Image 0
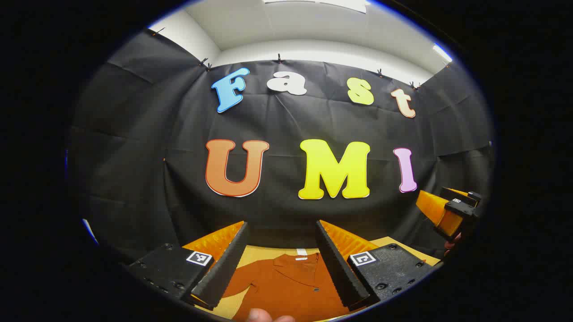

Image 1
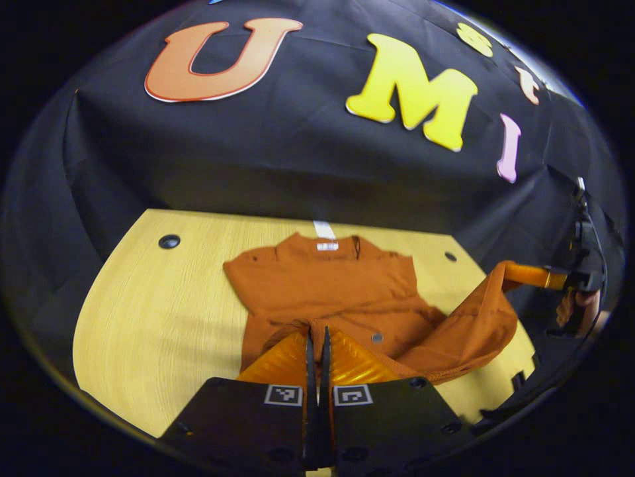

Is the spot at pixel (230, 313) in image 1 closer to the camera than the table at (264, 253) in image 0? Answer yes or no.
Yes

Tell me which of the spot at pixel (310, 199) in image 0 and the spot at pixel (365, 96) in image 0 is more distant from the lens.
The spot at pixel (365, 96) in image 0

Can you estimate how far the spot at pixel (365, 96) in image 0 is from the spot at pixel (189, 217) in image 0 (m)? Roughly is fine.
About 1.31 m

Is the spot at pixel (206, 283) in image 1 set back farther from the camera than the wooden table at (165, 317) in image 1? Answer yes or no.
Yes

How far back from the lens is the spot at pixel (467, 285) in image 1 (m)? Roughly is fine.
About 0.53 m

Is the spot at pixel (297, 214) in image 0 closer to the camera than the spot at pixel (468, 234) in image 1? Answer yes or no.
Yes

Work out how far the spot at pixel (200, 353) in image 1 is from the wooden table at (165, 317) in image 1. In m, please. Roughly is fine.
About 0.10 m

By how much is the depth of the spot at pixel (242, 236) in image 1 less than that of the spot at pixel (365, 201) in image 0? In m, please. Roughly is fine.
0.12 m

